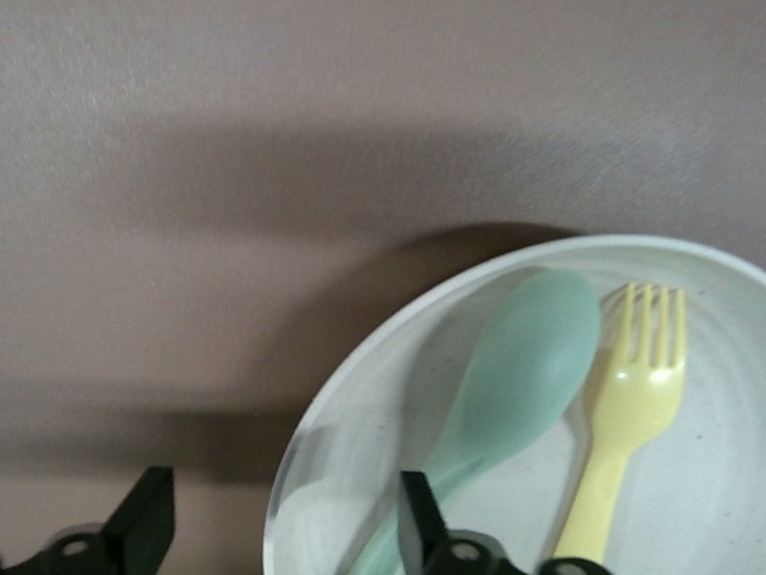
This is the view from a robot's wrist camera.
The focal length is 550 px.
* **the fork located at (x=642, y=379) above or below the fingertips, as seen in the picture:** above
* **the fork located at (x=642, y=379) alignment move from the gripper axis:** 11.6 centimeters right and 3.7 centimeters up
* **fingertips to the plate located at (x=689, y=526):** 15.5 centimeters right, 2.7 centimeters down and 4.5 centimeters forward
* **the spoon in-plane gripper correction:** 7.4 centimeters right and 4.5 centimeters up
